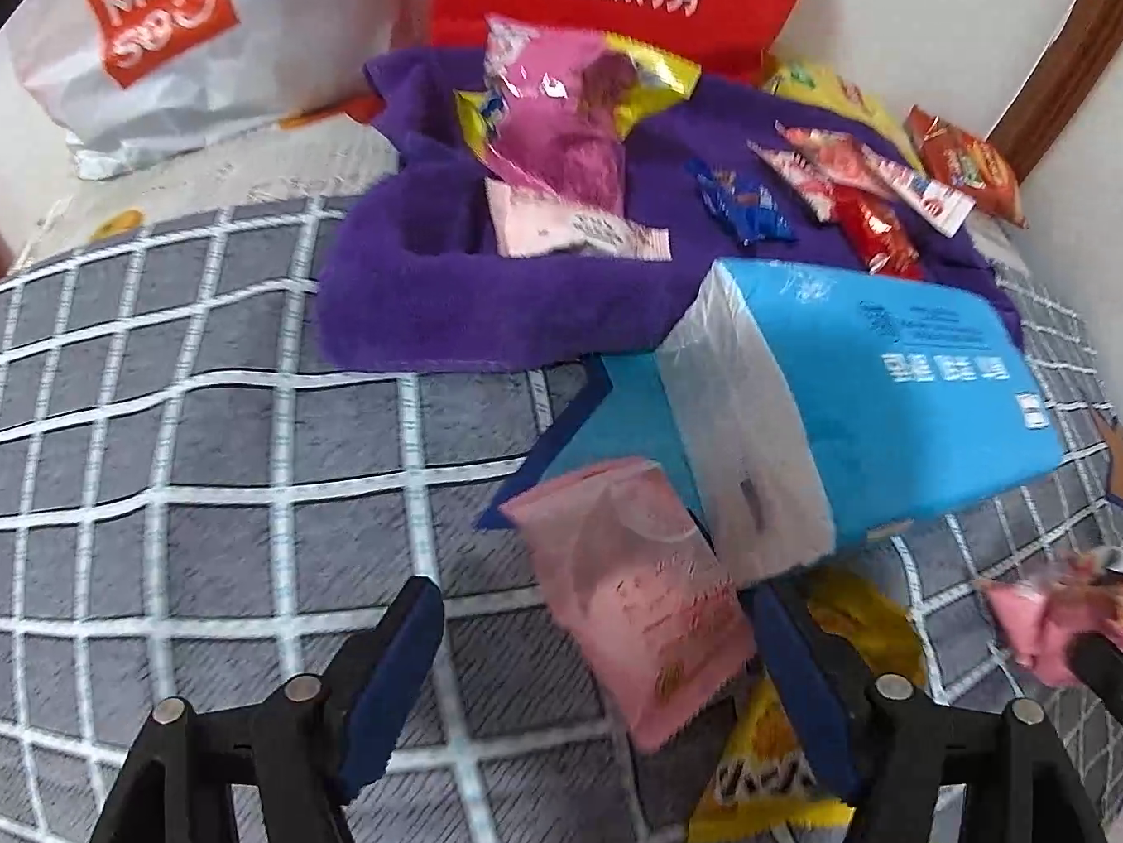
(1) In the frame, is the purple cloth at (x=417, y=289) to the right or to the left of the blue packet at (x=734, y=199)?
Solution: Left
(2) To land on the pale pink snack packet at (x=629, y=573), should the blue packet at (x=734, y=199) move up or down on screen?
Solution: Down
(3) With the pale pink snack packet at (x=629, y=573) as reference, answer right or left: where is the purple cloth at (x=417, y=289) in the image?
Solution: Left
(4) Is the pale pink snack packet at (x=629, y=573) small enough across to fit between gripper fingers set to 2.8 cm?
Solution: No
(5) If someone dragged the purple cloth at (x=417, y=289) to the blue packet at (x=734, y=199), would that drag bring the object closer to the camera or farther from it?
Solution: Farther
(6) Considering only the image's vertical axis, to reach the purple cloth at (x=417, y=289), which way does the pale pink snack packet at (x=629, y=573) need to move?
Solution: Up
